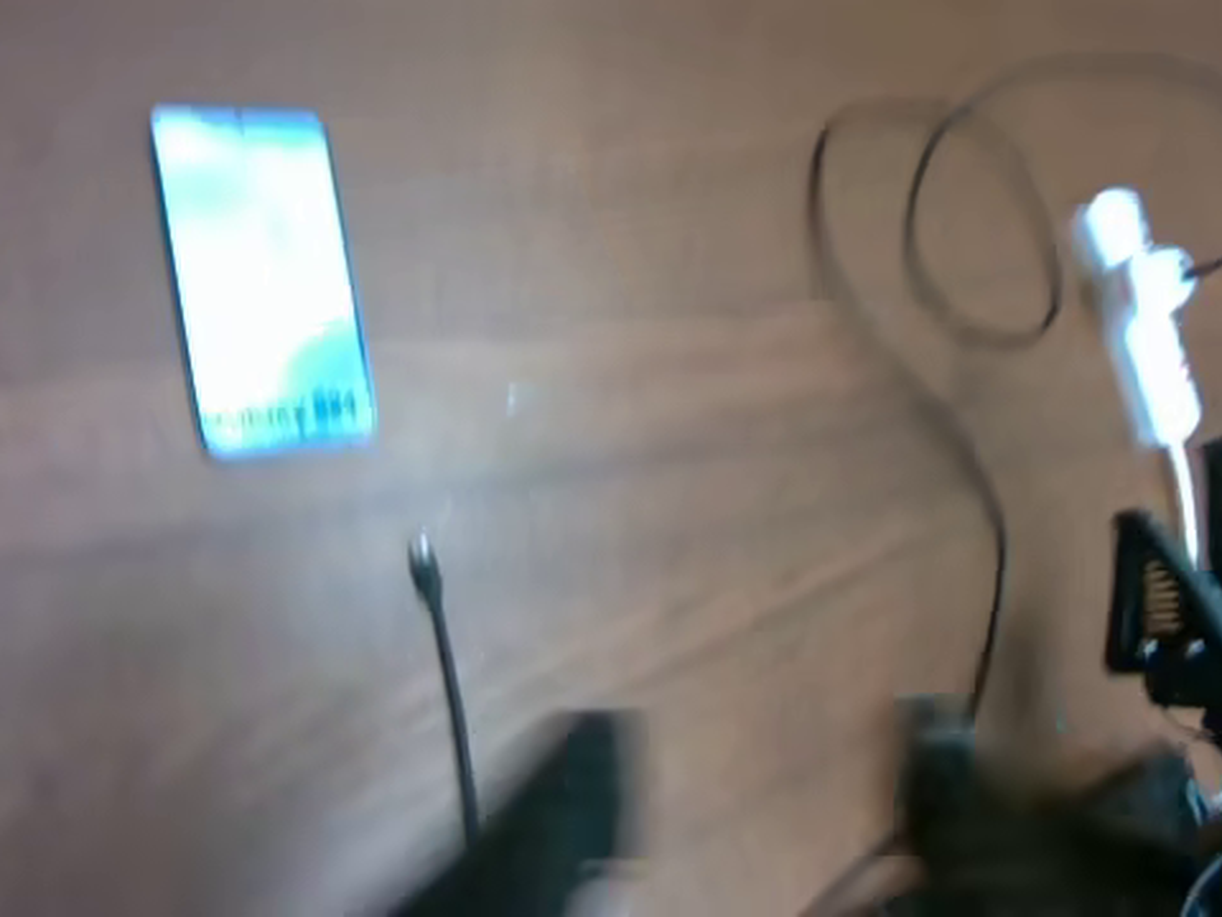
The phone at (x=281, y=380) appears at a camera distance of 388 mm.
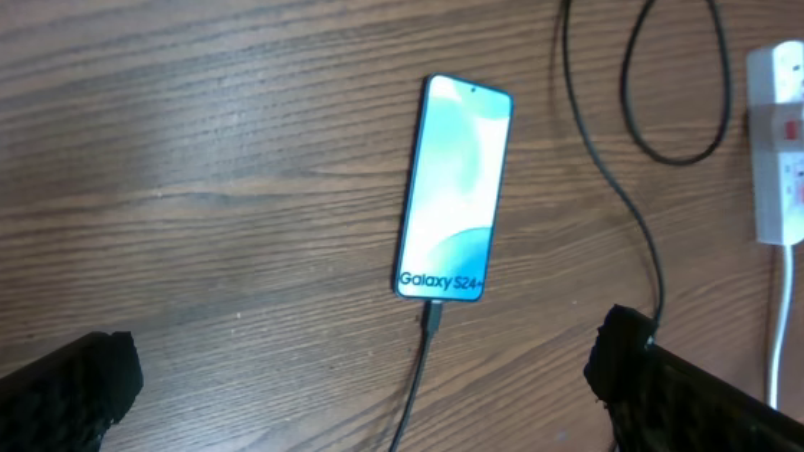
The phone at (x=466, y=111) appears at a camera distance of 332 mm.
